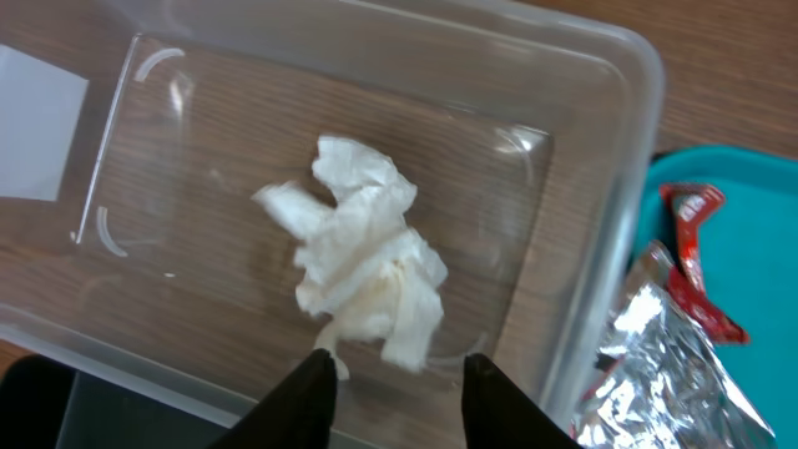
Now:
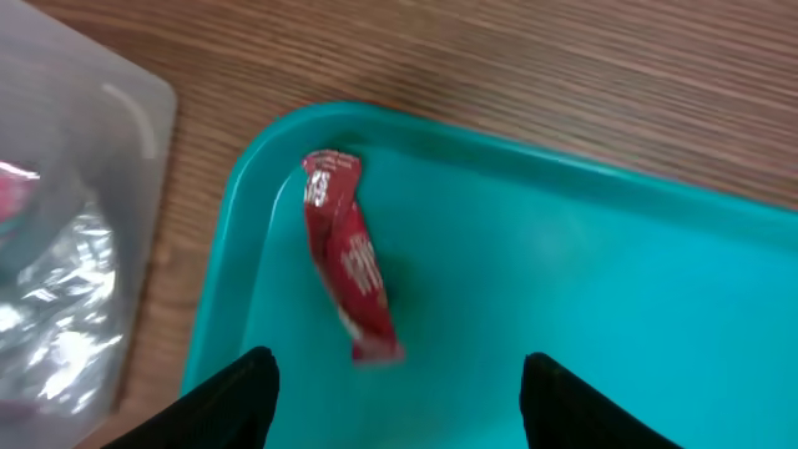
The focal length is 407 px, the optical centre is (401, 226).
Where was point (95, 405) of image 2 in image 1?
hidden
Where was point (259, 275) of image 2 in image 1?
hidden
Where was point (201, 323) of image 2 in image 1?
hidden
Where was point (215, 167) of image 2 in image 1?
[579, 190]
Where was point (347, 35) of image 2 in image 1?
[689, 95]
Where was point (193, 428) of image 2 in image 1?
on the gripper
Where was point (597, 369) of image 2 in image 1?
out of view
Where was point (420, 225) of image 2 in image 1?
[752, 234]
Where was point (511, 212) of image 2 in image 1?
out of view
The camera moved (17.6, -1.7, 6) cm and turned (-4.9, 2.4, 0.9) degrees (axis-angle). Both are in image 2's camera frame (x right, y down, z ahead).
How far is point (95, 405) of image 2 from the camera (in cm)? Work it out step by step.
In image 1: hidden, so can't triangulate
Depth by eye ≈ 18.3 cm
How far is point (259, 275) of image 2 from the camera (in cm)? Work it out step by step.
In image 1: hidden, so can't triangulate
Depth by eye ≈ 17.7 cm
